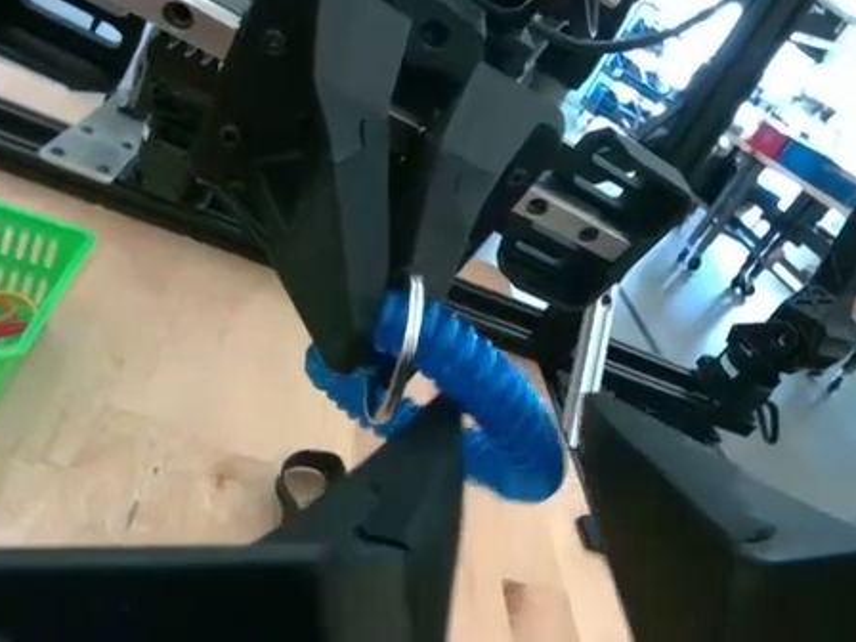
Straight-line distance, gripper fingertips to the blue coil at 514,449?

0.7 cm

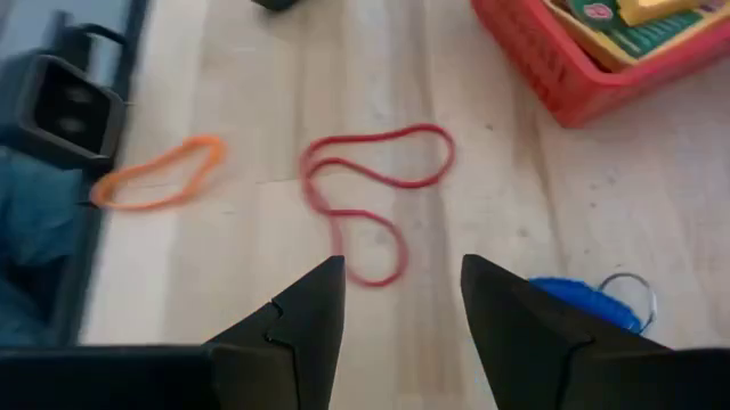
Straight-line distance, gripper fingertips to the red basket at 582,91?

8.6 cm

